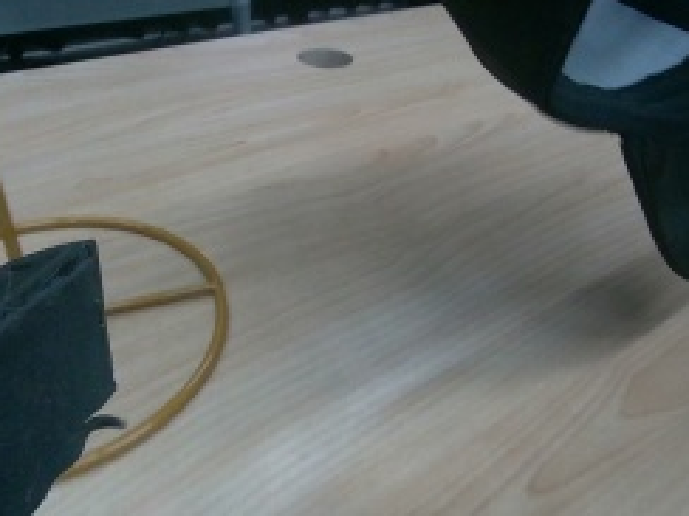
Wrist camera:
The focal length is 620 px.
how far is it pixel (x=136, y=181) to pixel (x=213, y=432)
1. 40 centimeters
2. 19 centimeters
3. 13 centimeters
4. 28 centimeters
2. 19 centimeters

how far is it pixel (x=470, y=305) to pixel (x=489, y=111)
1. 7 centimeters
2. 4 centimeters
3. 24 centimeters
4. 13 centimeters
3. 24 centimeters

how far is it pixel (x=86, y=404) to pixel (x=650, y=342)
1. 18 centimeters
2. 39 centimeters
3. 57 centimeters
4. 27 centimeters
4. 27 centimeters

